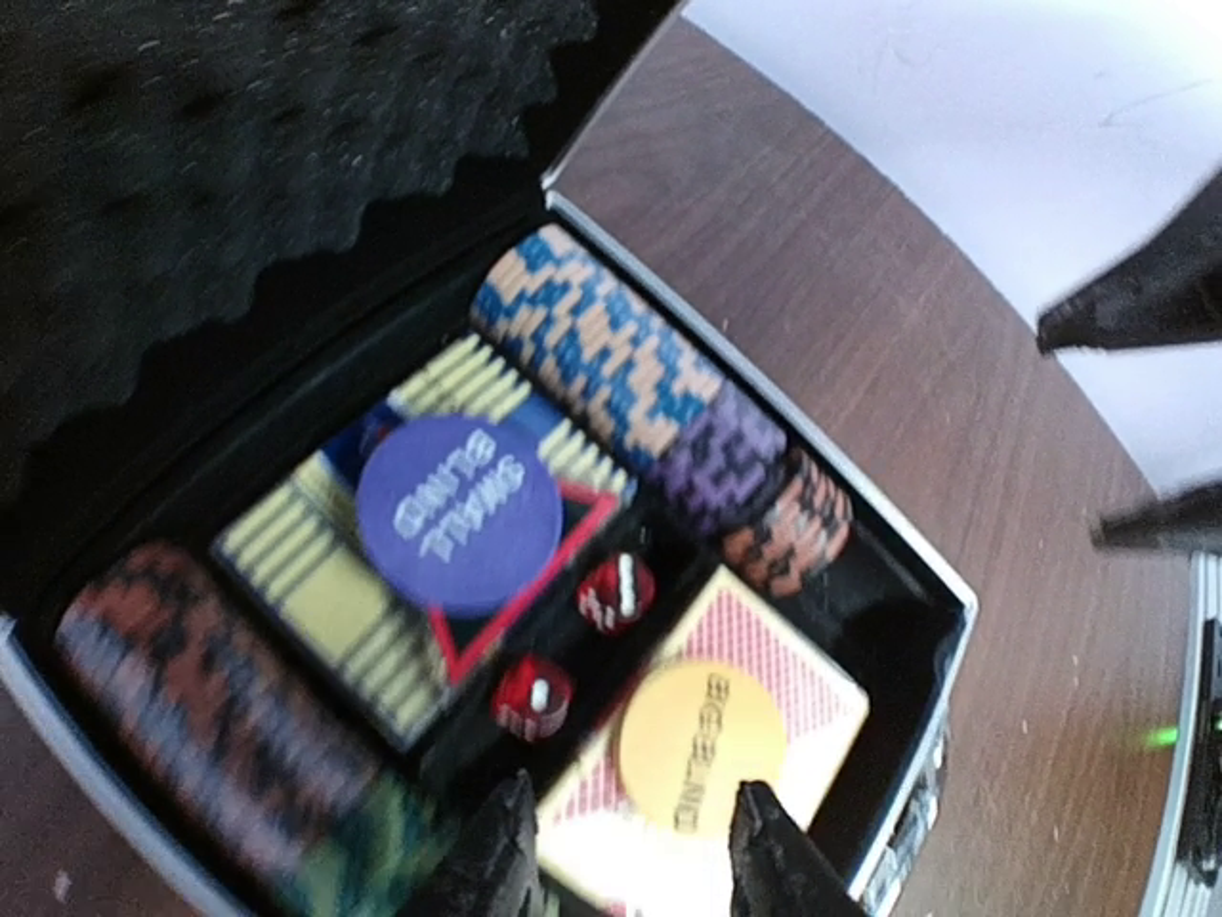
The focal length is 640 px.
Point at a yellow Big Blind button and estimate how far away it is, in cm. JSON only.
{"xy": [701, 730], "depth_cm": 15.0}
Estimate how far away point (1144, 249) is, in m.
0.103
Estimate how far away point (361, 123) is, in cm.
11.0
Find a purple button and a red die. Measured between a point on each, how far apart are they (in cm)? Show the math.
Purple button: pixel (461, 511), depth ≈ 13.8 cm
Red die: pixel (531, 696), depth ≈ 14.7 cm
Offset across the image ≈ 4.7 cm
Depth offset = 14.7 - 13.8 = 0.9 cm
Total distance = sqrt(offset across the image^2 + depth offset^2) = sqrt(4.7^2 + 0.9^2) = 4.8 cm
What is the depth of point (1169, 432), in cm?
37.2
